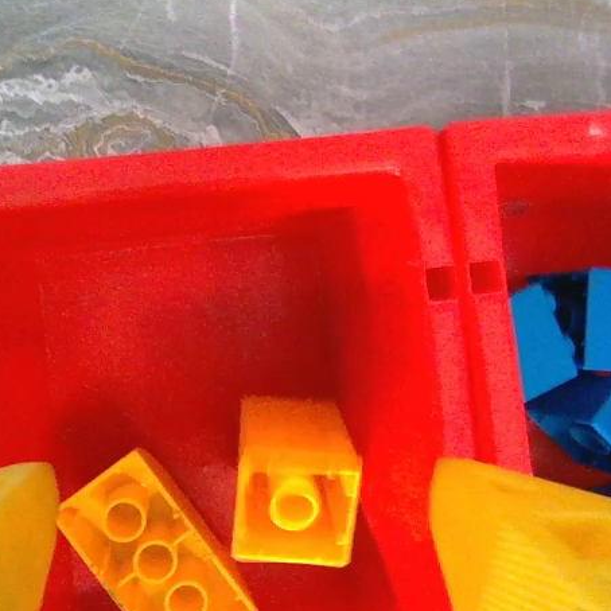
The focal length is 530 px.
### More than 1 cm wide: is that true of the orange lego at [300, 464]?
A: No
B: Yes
B

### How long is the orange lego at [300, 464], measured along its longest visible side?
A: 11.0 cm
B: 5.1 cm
B

